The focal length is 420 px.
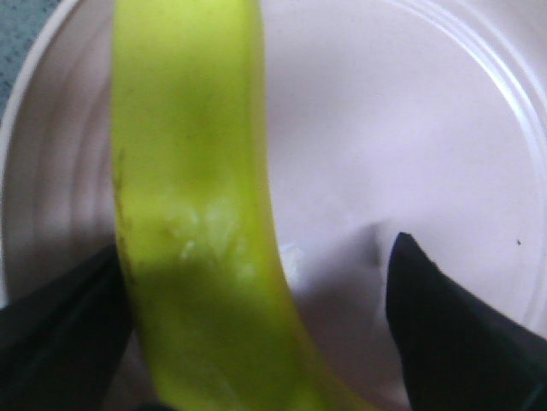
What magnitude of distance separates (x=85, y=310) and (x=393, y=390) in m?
0.10

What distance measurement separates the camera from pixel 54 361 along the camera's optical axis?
73 millimetres

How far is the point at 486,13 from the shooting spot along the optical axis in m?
0.14

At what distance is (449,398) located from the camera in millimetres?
86

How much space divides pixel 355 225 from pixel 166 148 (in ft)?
0.23

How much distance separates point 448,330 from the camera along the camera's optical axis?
8.7 centimetres

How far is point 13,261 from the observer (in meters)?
0.10

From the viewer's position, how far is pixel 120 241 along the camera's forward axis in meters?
0.09

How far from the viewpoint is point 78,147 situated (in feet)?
0.38

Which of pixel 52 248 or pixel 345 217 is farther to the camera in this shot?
pixel 345 217

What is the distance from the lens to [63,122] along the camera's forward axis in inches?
4.37

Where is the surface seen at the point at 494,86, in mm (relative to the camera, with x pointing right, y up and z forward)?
(76, 35, 146)

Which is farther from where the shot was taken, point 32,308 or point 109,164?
point 109,164

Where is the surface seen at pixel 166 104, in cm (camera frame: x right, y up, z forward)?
(-2.3, 1.8, 8.9)

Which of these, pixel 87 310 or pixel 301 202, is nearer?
pixel 87 310

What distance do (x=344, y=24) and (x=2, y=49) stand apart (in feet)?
0.35

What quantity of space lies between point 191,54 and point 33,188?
0.175 feet

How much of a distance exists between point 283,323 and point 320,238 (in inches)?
1.74

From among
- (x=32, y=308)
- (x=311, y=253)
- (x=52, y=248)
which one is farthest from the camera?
(x=311, y=253)

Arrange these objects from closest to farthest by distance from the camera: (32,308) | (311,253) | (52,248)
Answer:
(32,308) < (52,248) < (311,253)

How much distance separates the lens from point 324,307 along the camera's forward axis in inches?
5.18

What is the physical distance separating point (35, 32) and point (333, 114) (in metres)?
0.10

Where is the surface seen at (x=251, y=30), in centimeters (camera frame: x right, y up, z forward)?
(-0.5, 3.7, 10.1)
